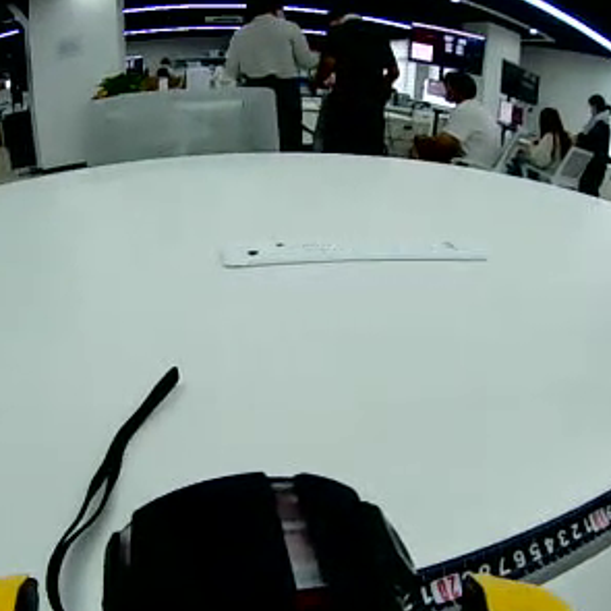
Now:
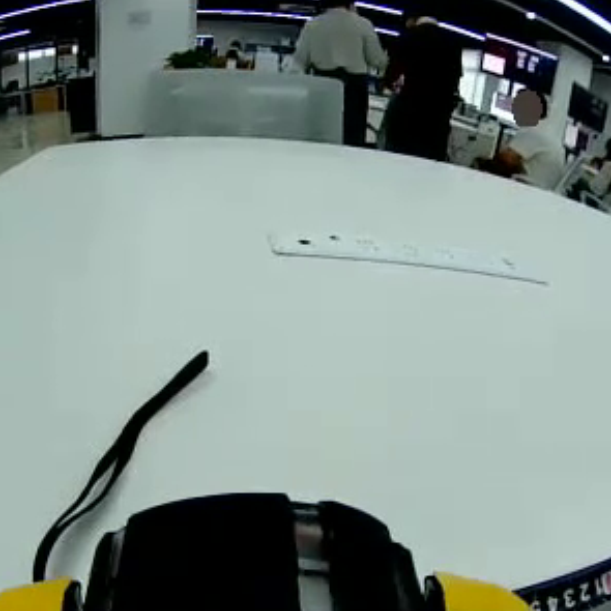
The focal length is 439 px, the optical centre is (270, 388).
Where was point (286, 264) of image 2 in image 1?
[239, 276]
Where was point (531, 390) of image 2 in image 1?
[487, 362]
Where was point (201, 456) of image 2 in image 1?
[185, 464]
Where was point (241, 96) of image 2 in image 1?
[176, 114]
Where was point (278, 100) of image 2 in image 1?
[213, 114]
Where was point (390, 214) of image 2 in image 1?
[333, 214]
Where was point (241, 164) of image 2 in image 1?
[184, 183]
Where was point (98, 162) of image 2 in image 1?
[42, 197]
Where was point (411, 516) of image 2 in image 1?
[386, 483]
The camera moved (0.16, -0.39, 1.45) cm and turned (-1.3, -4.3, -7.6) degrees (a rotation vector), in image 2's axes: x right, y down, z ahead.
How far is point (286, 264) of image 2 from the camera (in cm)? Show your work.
Match in image 1: (239, 276)
Lens distortion: small
Corrected for the turn = (239, 276) rotated by (1.3, 4.3, 7.6) degrees = (288, 265)
Shift in x = 288 - 286 = 2 px, too small to triangulate
Estimated depth ~ 35.0 cm
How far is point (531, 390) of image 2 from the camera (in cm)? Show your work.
Match in image 1: (487, 362)
Lens distortion: too large to triangulate
Estimated depth ~ 25.4 cm
